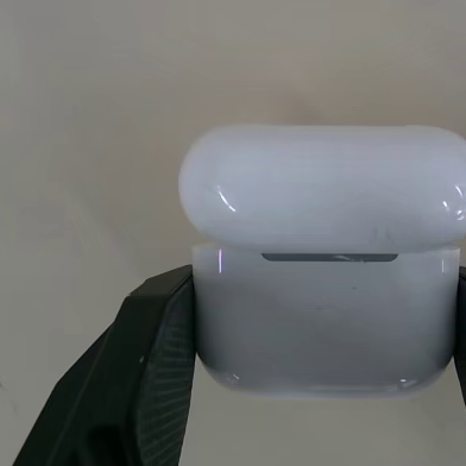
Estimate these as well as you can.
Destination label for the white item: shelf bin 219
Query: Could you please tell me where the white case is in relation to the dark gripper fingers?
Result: The white case is between the two dark gripper fingers.
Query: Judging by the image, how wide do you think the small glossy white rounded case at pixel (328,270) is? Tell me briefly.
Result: Around 4.9cm, I'd say.
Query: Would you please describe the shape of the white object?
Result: It is roughly a rectangle with rounded corners.
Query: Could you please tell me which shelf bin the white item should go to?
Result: Shelf bin 219
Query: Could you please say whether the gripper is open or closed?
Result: The gripper is closed on the object, with its fingers held apart by it.
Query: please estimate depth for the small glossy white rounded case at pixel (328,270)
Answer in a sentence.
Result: I'd say 8.2cm.
